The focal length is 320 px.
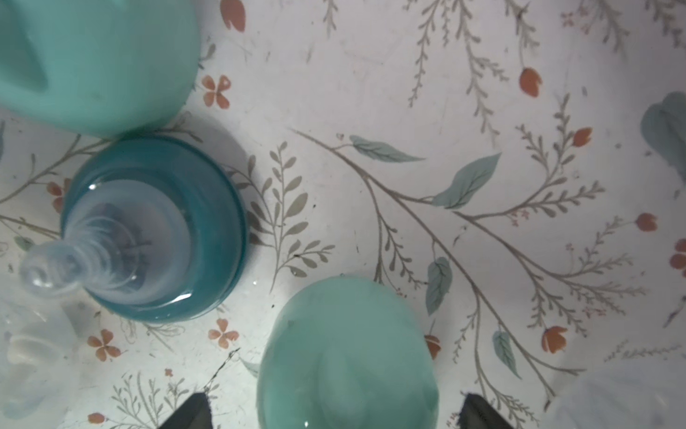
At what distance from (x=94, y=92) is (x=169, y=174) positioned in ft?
0.092

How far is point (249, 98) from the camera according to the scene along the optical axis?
0.398 ft

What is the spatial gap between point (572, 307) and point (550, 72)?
0.086 meters

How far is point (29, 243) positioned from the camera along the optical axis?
0.425ft

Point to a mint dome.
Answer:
(343,369)

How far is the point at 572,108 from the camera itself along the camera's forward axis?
0.396ft

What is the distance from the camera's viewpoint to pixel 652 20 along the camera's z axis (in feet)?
0.384

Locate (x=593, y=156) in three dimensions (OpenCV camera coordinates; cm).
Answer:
(9.5, -2.0, 12.3)

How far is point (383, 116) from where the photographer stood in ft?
0.399

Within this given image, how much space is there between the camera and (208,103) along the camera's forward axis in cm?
12.2

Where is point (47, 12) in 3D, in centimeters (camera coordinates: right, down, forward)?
(-7.0, -4.5, 7.6)

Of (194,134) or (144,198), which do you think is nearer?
(144,198)

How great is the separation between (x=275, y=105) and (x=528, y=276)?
0.119 metres

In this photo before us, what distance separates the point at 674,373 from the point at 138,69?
230mm

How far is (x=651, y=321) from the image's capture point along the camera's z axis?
0.130 metres

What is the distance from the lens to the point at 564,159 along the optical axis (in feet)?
0.403

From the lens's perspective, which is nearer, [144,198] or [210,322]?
[144,198]
